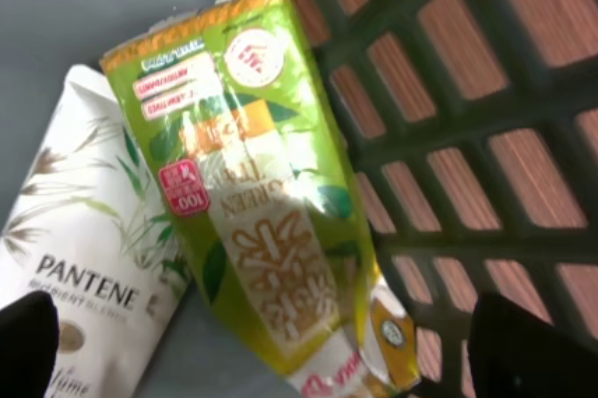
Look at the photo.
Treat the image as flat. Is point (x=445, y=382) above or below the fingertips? Point (x=445, y=382) appears below the fingertips in the image.
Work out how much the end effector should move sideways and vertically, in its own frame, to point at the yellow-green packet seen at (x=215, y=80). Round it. Shift 1 centimetre left and 4 centimetres up.
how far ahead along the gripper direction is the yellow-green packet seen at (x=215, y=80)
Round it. The yellow-green packet seen at (x=215, y=80): 4 centimetres.
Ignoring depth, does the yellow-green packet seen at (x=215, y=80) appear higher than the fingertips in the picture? Yes.
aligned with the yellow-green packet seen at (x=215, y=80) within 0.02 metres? no
